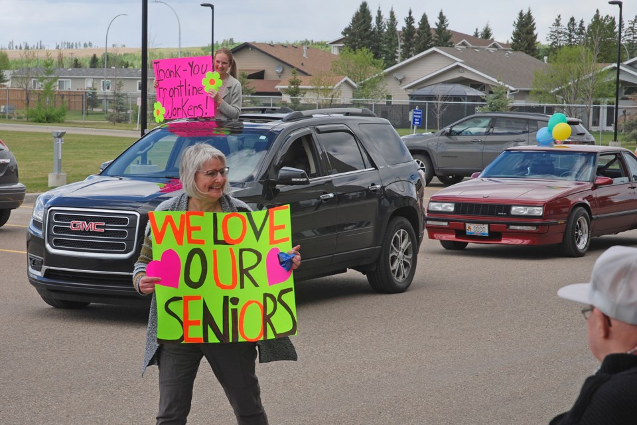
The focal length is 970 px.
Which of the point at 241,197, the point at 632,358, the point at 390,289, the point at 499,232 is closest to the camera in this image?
the point at 632,358

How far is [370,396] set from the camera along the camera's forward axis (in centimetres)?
614

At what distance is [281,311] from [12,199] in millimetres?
10549

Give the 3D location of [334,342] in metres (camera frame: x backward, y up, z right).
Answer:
(-7.72, -1.03, 0.13)

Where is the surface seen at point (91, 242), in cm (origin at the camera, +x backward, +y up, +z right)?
(-806, -25, -189)

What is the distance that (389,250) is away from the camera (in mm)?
10094

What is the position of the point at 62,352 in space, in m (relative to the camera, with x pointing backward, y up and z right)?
(-7.26, -1.05, -1.92)

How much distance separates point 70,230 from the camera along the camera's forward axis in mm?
8133

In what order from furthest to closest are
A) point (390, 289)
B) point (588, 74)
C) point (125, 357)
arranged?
point (588, 74) → point (390, 289) → point (125, 357)

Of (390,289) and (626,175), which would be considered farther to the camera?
(626,175)

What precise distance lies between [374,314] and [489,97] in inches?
1661

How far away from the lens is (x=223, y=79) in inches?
428

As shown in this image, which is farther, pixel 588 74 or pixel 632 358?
pixel 588 74

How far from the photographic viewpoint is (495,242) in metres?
12.8

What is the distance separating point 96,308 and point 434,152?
1697 centimetres

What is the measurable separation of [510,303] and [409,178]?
1903mm

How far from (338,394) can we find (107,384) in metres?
1.52

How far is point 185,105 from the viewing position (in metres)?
11.1

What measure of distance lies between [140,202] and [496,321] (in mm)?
3303

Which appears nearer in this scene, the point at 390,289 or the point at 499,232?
the point at 390,289

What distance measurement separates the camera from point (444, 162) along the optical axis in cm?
2497

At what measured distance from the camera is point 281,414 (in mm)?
5770

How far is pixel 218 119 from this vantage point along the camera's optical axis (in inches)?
374
